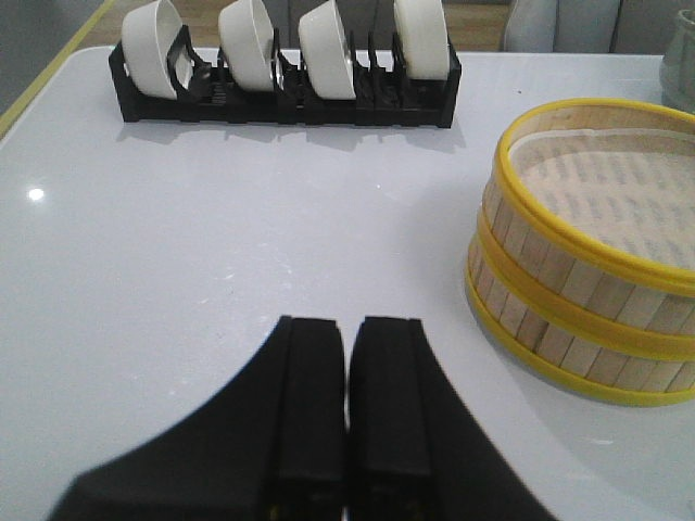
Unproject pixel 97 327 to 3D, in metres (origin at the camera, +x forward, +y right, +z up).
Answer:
(0.419, -0.196, -0.071)

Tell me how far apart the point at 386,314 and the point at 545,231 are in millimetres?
154

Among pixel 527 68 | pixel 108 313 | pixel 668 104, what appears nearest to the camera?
pixel 108 313

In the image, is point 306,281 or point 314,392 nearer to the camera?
point 314,392

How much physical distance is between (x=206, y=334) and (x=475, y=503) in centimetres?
37.6

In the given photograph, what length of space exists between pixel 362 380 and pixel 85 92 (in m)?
0.73

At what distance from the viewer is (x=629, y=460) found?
358 millimetres

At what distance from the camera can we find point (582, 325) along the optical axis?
358 millimetres

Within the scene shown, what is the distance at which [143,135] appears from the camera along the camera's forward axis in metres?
0.63

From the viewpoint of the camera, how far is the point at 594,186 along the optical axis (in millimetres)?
426

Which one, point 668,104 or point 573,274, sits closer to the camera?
point 573,274

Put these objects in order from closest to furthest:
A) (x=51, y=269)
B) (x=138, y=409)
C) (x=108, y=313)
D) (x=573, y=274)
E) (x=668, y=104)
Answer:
(x=573, y=274) < (x=138, y=409) < (x=108, y=313) < (x=51, y=269) < (x=668, y=104)

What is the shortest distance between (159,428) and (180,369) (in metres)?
0.05

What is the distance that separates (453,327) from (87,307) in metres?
0.30

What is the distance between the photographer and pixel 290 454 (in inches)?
2.95

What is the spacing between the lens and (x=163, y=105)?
64.7 cm

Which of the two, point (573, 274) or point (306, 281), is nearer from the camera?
point (573, 274)

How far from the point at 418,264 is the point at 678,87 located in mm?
478

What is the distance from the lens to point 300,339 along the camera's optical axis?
0.10m

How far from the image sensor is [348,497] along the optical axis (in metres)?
0.08

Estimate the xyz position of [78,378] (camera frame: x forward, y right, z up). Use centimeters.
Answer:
(38.5, -19.3, -10.2)

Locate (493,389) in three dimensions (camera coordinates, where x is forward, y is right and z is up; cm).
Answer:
(39.5, 10.7, -11.3)

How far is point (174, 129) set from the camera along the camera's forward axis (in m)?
0.65
